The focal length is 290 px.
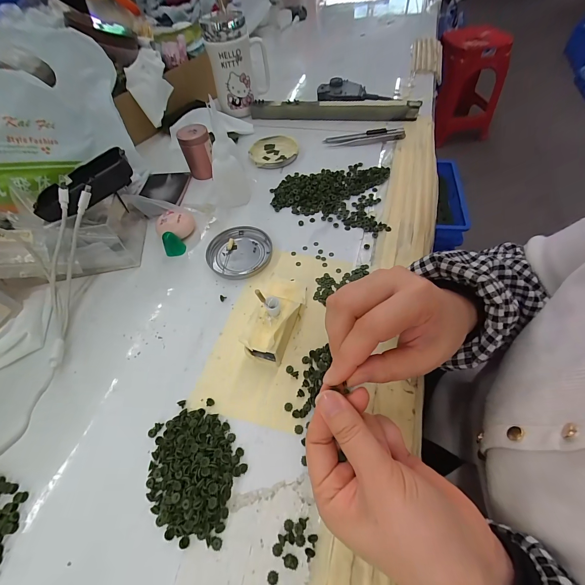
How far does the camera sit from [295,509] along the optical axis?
21.4 cm

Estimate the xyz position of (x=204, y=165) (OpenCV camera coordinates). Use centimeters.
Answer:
(-13.6, -19.5, 44.5)

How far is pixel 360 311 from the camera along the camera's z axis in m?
0.186

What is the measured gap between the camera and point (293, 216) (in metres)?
0.392

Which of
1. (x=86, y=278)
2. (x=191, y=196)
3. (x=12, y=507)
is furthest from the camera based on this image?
(x=191, y=196)

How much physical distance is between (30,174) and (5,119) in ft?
0.209

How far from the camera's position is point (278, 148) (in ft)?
1.596

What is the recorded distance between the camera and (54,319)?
308mm

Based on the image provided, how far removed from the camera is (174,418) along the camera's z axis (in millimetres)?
250

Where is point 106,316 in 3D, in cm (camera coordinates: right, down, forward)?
(-20.8, 2.7, 32.3)

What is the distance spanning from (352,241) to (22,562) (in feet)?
1.328

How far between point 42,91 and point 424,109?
1.904ft

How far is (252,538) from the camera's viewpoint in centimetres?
20.7

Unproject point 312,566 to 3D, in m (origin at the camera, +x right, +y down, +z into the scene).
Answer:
(0.014, 0.186, 0.196)

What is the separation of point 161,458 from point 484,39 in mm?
2157

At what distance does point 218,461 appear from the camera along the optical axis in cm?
22.7

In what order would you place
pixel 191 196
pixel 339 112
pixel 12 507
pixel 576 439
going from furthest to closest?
pixel 339 112 → pixel 191 196 → pixel 12 507 → pixel 576 439

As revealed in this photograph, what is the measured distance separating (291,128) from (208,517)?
56.2 centimetres

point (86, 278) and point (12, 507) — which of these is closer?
point (12, 507)

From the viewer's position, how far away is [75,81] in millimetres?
398

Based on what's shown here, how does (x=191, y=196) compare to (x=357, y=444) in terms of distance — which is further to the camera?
(x=191, y=196)

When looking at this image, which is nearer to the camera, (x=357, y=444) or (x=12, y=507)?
(x=357, y=444)

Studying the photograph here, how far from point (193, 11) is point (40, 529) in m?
0.999
